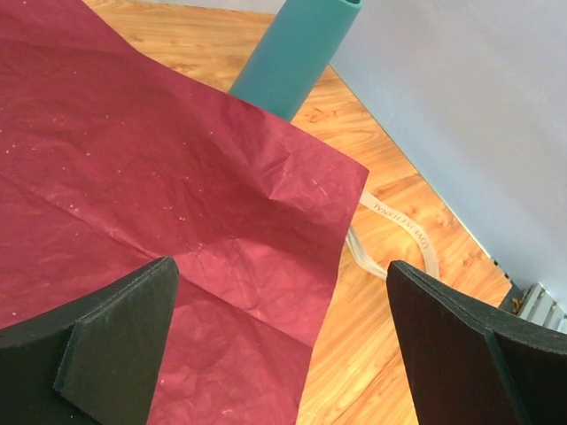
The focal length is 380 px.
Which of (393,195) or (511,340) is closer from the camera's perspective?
(511,340)

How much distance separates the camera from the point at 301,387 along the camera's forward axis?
0.368 meters

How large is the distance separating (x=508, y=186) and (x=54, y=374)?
0.793 meters

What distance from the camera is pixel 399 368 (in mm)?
443

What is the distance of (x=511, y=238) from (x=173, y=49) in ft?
2.268

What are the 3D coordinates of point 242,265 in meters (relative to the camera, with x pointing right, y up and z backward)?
(-0.044, -0.056, -0.408)

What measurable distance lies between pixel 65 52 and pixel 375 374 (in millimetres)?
523

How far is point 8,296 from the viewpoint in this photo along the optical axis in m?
0.292

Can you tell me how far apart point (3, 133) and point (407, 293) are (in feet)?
1.328

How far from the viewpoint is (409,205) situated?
649mm

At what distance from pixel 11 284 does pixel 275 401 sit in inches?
9.61

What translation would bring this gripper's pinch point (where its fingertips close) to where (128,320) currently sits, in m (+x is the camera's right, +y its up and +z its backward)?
(-0.040, -0.009, 0.047)

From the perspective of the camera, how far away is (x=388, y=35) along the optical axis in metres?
0.783

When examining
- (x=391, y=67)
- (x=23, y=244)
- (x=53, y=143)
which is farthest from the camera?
(x=391, y=67)

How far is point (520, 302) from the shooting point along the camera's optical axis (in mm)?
676

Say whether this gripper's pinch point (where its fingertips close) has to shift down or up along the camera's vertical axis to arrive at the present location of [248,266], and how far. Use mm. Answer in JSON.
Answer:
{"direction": "down", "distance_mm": 38}

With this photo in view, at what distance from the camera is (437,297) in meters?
0.100

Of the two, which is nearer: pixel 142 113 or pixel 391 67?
pixel 142 113

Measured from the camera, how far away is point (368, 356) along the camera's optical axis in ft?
1.416

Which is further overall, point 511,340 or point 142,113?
point 142,113

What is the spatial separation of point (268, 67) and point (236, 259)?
0.237 meters

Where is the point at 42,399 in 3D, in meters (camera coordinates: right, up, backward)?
(-0.043, -0.033, -0.066)

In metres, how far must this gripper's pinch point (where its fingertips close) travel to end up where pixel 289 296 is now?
0.275

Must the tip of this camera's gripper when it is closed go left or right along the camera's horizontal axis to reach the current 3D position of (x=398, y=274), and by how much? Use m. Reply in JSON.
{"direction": "right", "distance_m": 0.042}

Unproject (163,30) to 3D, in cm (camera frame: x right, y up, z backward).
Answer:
(-18.3, 27.7, -58.0)

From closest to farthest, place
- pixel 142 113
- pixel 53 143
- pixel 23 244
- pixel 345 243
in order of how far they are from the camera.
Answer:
pixel 23 244
pixel 53 143
pixel 142 113
pixel 345 243

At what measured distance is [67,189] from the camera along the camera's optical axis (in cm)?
36.4
